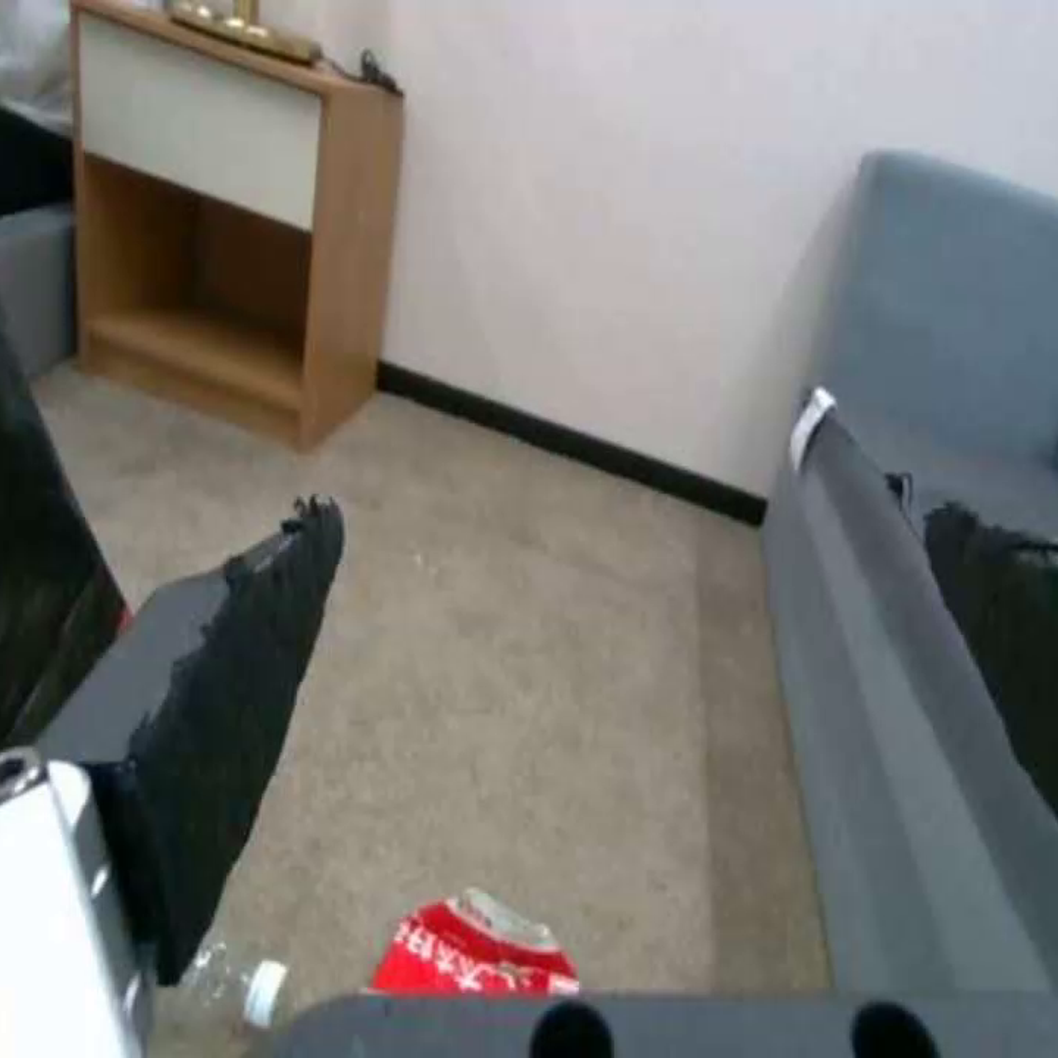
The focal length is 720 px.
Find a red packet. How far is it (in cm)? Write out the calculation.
Location: (463, 942)
Opposite edges: (391, 941), (554, 941)
Size in the image = 554 - 391 = 163 px
Physical size ~ 13.1 cm
Depth = focal length * physical size / size in the image = 720 * 13.1 / 163 = 57.9 cm
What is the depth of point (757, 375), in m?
1.392
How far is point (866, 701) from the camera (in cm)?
69.9
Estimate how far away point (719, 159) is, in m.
1.293
